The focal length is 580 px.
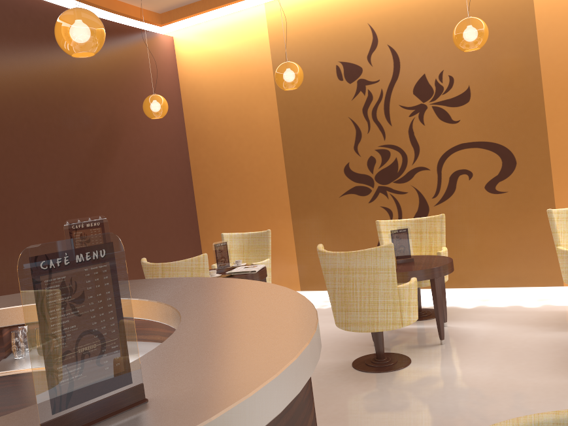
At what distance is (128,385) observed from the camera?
1.37 m

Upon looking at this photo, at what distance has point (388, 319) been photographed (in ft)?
14.5

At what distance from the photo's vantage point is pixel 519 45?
241 inches

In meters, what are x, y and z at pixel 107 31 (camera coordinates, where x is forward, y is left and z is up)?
(6.99, 2.15, 2.22)

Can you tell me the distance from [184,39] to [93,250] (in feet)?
23.9

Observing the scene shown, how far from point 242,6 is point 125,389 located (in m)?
6.84

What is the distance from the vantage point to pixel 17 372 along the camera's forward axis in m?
2.83

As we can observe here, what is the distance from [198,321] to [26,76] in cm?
456

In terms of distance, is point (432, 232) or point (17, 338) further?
point (432, 232)

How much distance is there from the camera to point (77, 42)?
3.39 m

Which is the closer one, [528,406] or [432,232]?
[528,406]

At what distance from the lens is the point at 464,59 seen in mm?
6398

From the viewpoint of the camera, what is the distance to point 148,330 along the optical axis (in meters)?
3.06

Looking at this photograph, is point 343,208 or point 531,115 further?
point 343,208

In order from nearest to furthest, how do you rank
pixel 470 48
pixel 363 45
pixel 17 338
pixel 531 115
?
1. pixel 17 338
2. pixel 470 48
3. pixel 531 115
4. pixel 363 45

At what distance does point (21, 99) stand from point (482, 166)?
487 centimetres

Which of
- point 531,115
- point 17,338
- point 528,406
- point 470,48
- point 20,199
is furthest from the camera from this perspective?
point 531,115

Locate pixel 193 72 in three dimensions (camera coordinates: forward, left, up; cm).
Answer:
(808, 128, 197)

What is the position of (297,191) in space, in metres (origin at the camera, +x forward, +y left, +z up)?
(7.53, -0.17, 0.28)

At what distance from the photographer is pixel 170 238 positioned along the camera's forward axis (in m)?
7.75

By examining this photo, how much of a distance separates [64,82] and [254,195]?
2.82 metres

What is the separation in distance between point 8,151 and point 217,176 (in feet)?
10.5

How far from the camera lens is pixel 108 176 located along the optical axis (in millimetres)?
6776
